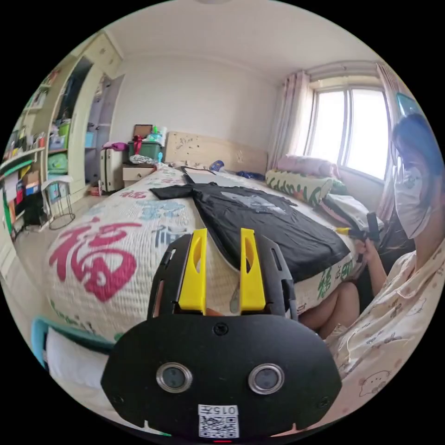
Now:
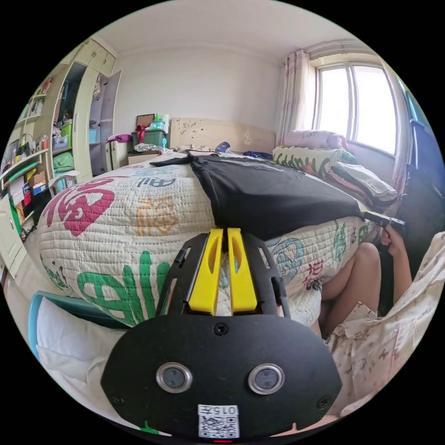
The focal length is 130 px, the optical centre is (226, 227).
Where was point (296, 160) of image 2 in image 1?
[288, 186]
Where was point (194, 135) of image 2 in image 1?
[190, 151]
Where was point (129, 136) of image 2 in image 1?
[125, 146]
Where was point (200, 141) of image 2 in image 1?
[195, 158]
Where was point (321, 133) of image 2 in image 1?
[314, 160]
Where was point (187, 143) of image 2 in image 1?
[183, 159]
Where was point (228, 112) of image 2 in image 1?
[225, 130]
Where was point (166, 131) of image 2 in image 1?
[163, 145]
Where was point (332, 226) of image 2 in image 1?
[319, 274]
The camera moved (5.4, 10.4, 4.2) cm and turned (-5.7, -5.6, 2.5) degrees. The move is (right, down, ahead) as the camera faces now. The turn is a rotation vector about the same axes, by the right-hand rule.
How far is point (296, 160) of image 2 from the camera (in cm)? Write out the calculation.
Same point in image 1: (288, 186)
Lens distortion: too large to triangulate
Depth by eye ≈ 132.7 cm
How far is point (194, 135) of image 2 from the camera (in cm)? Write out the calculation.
Same point in image 1: (190, 151)
Lens distortion: too large to triangulate
Depth by eye ≈ 219.9 cm
